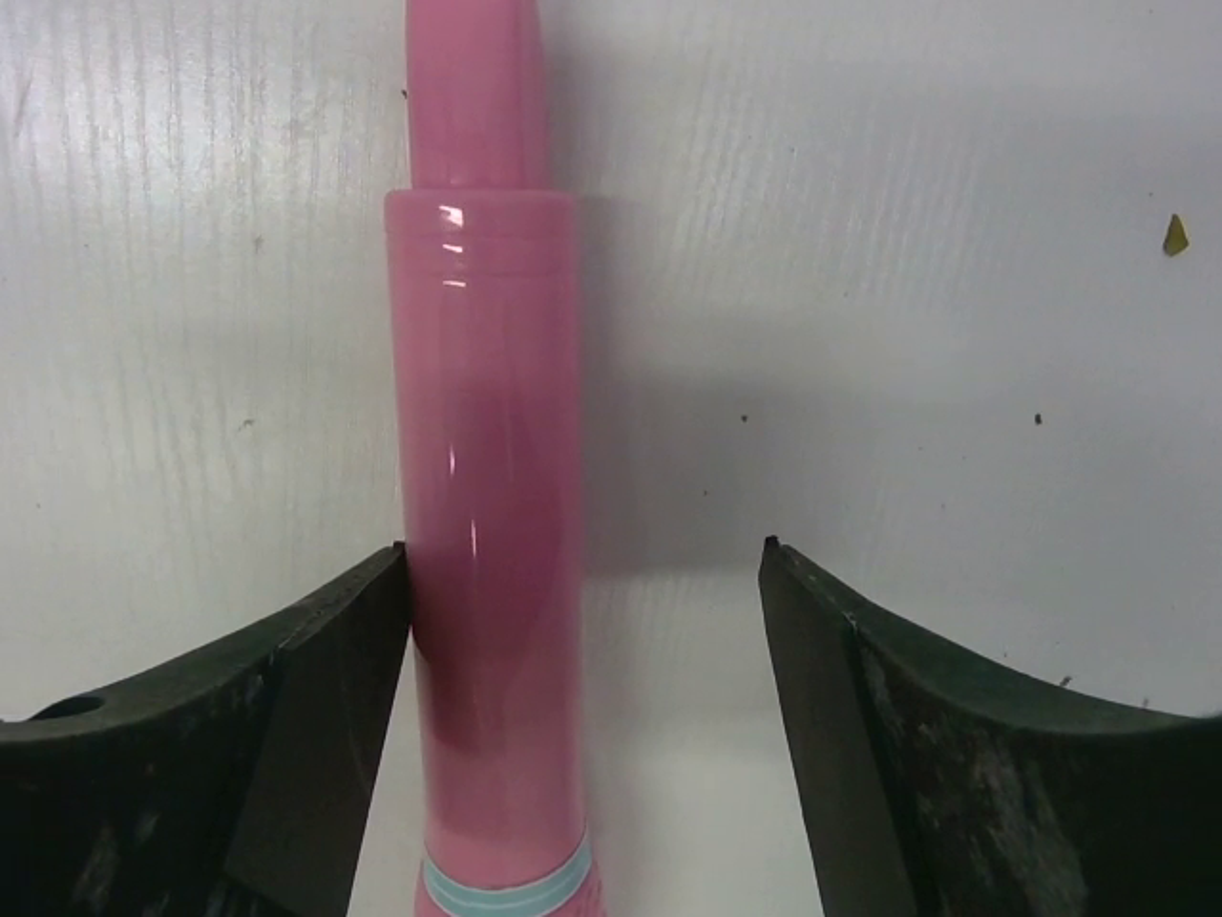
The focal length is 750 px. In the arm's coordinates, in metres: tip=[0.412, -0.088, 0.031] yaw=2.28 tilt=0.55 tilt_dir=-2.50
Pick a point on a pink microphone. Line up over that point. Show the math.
Pink microphone: at (482, 234)
Where the gripper would land: (585, 561)
Gap right in the image ≈ -0.015 m
Gap up in the image ≈ 0.063 m
Image right, in the arm's axes = (cos(yaw), sin(yaw)) = (cos(2.28), sin(2.28)) = (-0.651, 0.759)
Image up, in the arm's axes = (-sin(yaw), cos(yaw)) = (-0.759, -0.651)
Move = gap right × image right + gap up × image up = -0.015 × (-0.651, 0.759) + 0.063 × (-0.759, -0.651) = (-0.038, -0.052) m
Goal = tip + move = (0.412, -0.088) + (-0.038, -0.052) = (0.374, -0.140) m
Length of the move = √((-0.038)² + (-0.052)²) = 0.064 m
Lined up before moving (within 0.02 m)? 0.064 ≥ 0.02, so no
